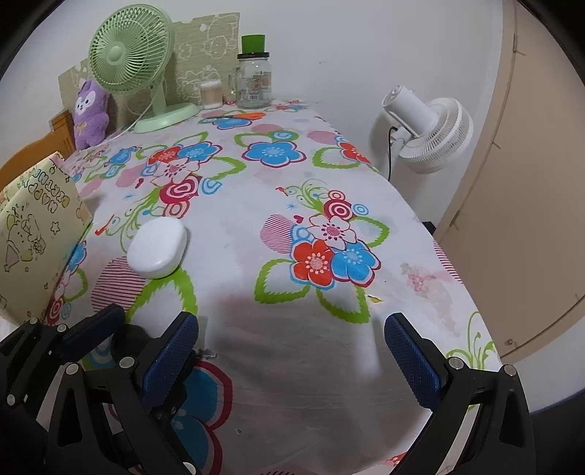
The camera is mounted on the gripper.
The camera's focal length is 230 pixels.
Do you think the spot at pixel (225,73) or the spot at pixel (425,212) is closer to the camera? The spot at pixel (225,73)
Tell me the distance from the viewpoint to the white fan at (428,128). 48.0 cm
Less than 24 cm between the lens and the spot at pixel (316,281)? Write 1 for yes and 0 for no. 1
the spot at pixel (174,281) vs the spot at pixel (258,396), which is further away The spot at pixel (174,281)
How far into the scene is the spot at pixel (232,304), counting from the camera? 13.6 cm
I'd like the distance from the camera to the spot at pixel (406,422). 8.6 cm
